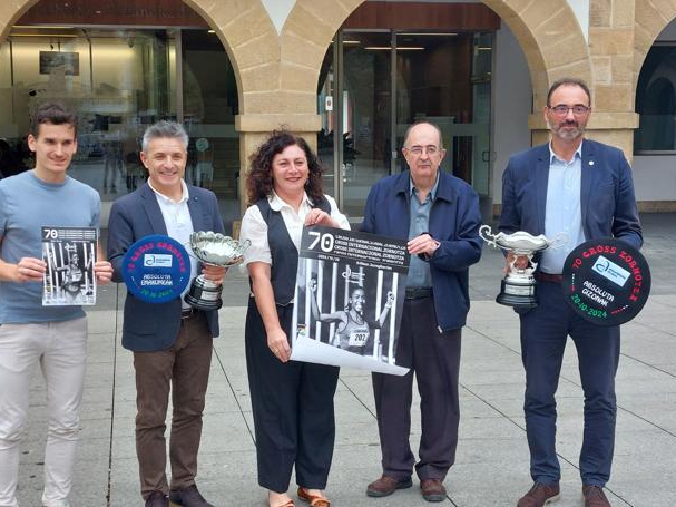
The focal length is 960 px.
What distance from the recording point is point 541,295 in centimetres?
463

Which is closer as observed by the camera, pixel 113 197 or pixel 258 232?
pixel 258 232

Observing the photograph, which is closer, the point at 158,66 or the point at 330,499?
the point at 330,499

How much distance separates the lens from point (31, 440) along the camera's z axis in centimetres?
564

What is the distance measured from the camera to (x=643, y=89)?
17566mm

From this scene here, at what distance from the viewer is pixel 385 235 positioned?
183 inches

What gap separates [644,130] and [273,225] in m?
14.7

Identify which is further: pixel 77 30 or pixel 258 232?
pixel 77 30

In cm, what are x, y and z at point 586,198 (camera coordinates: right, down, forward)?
(117, -26, 452)

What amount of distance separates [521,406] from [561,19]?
23.1ft

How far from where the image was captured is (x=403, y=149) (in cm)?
480

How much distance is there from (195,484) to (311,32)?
777cm

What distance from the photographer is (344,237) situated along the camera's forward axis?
4285 millimetres

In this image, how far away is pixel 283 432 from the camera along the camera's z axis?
4574mm

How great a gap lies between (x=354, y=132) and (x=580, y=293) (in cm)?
1274

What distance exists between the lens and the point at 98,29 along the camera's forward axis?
613 inches

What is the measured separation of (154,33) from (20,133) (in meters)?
2.75

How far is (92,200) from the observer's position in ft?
14.2

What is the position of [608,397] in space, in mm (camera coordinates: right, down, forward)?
(1309, 695, 4626)

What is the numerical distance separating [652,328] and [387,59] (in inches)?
354

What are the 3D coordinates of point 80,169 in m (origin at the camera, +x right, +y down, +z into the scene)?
(-4.33, -1.40, 16.08)
